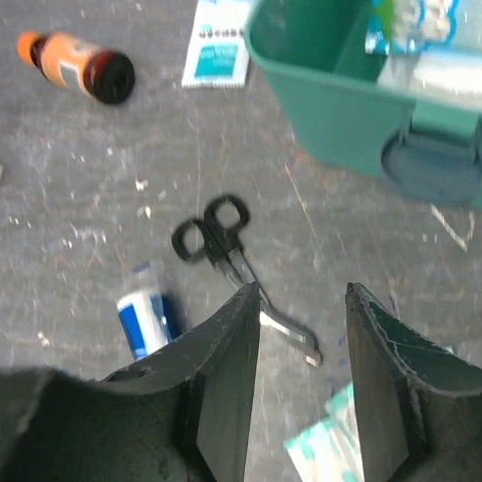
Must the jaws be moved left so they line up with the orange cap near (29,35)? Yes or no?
Yes
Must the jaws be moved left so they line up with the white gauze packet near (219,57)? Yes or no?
Yes
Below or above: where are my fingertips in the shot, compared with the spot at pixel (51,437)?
The fingertips appear above the spot at pixel (51,437) in the shot.
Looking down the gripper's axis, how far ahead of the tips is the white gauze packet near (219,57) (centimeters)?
Around 26.7 centimeters forward.
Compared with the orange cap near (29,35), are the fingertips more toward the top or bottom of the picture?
The fingertips are nearer the bottom of the picture than the orange cap near (29,35).
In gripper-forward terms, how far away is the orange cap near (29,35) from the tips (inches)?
Close to 11.4 inches.
